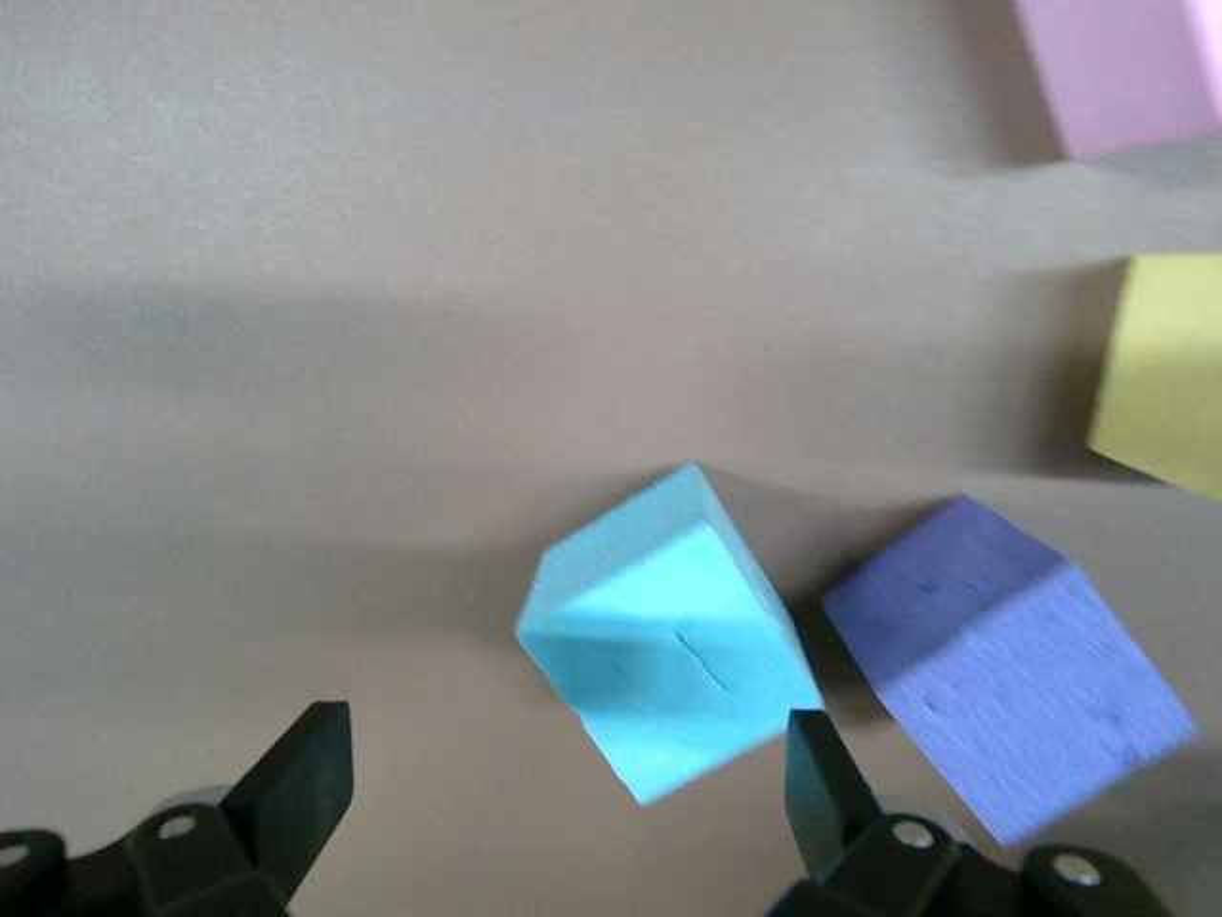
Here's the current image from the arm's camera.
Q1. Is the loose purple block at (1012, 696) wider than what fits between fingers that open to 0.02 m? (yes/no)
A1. yes

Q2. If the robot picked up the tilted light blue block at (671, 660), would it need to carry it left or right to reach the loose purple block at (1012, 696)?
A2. right

